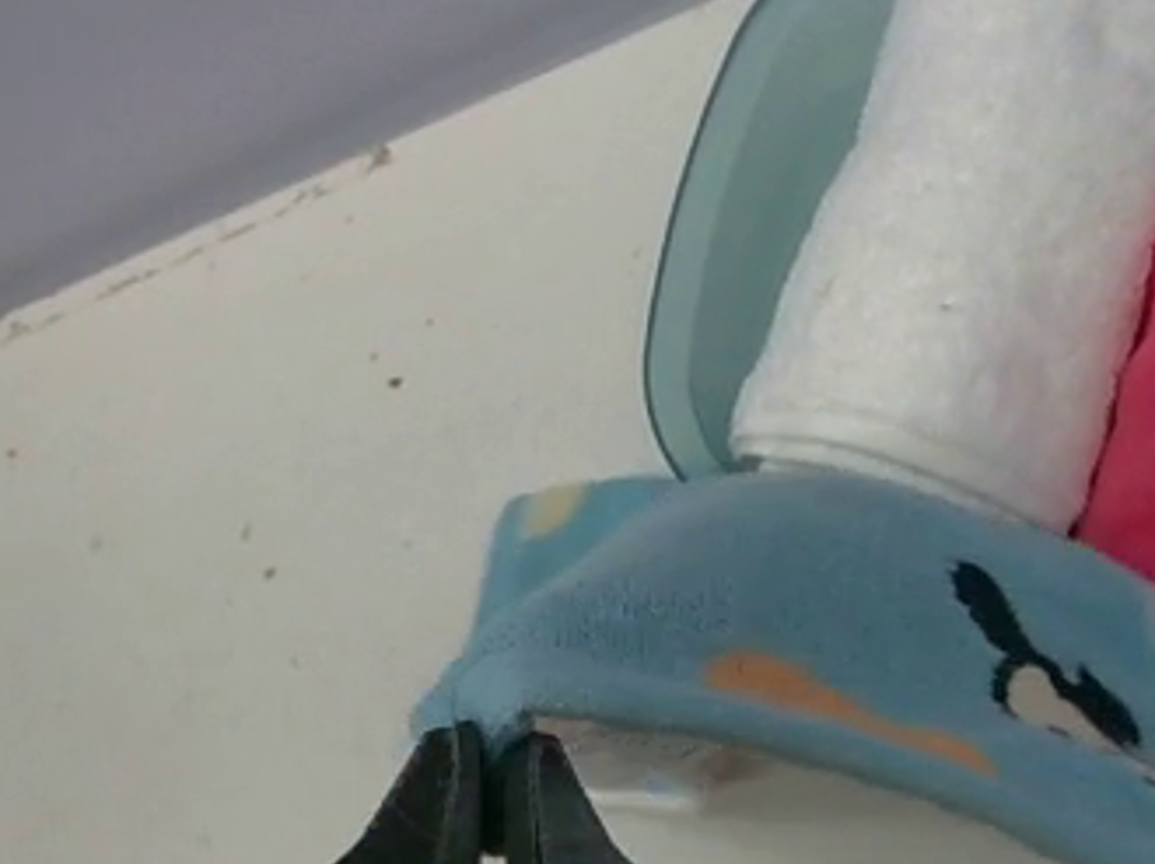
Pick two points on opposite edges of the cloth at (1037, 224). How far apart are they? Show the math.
Real size ≈ 10.2 cm
Edge pixels: (847, 161), (1146, 260)
Size in pixels = √((1146 − 847)² + (260 − 161)²) = 315 px
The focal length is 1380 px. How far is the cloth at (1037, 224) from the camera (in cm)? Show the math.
Distance from the camera = focal length × real size ÷ size in pixels = 1380 × 10.2 ÷ 315 = 44.7 cm
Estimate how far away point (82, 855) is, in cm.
64.0
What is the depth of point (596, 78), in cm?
64.7
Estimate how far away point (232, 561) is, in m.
0.653
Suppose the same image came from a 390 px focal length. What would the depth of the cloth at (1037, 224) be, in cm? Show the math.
Distance from the camera = focal length × real size ÷ size in pixels = 390 × 10.2 ÷ 315 = 12.6 cm
